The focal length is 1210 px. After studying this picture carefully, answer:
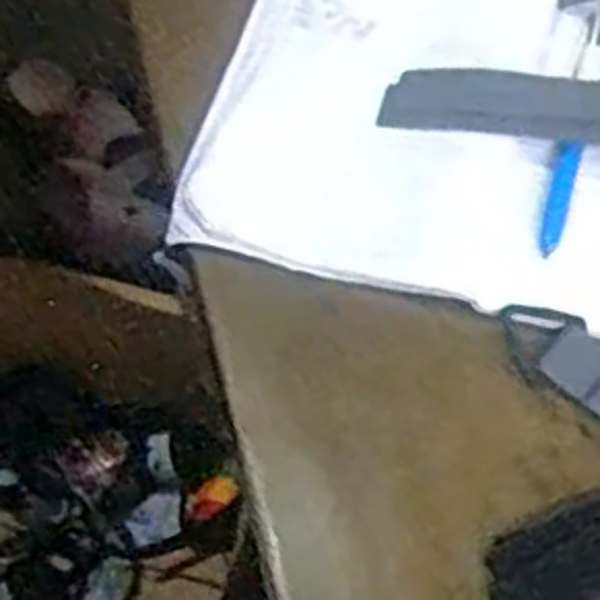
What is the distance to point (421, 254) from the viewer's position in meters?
0.545

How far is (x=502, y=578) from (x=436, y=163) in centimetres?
20.6

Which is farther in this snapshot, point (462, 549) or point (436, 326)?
point (436, 326)

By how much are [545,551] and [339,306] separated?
141 mm

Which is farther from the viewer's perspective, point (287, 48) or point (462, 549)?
point (287, 48)

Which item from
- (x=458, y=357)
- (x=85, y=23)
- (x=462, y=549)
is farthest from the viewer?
(x=85, y=23)

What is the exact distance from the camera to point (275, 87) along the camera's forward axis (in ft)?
2.002

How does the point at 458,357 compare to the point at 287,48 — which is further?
the point at 287,48

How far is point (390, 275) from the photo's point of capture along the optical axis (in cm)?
54.1

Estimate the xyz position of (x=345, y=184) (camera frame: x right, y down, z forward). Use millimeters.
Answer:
(21, -54, 572)

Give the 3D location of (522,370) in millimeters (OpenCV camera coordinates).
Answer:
(95, 30, 512)

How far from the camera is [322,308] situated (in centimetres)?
53.3

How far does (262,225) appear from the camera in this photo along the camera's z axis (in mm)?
556

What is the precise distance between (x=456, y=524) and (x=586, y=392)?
8.3 centimetres

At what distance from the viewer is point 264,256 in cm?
55.4

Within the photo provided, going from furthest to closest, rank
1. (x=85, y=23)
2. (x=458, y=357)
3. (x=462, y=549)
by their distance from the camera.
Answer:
(x=85, y=23) > (x=458, y=357) > (x=462, y=549)

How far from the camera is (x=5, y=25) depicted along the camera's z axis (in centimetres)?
103.8

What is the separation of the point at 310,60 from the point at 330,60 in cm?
1.1

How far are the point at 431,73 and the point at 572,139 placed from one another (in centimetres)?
8.0

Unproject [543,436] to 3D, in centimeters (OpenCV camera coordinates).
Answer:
(10.1, 5.6, 49.5)

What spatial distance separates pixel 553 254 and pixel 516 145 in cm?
6.4

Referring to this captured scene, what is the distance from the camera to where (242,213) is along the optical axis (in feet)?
1.834

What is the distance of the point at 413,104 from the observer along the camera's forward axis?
23.42 inches
